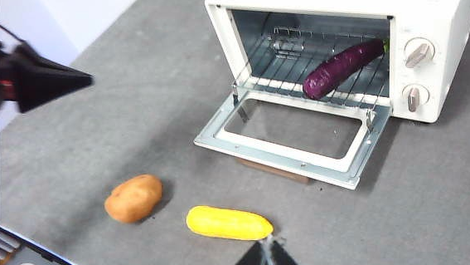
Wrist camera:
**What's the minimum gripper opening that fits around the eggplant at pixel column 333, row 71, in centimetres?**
About 3.6 cm across.

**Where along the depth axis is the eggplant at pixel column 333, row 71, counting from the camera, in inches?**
Roughly 21.2 in from the viewpoint.

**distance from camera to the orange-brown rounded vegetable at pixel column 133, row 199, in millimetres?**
Close to 584 mm.

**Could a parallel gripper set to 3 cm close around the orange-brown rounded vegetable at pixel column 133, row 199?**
no

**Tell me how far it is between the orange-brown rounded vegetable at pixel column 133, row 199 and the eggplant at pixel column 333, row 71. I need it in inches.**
About 14.2 in apart.

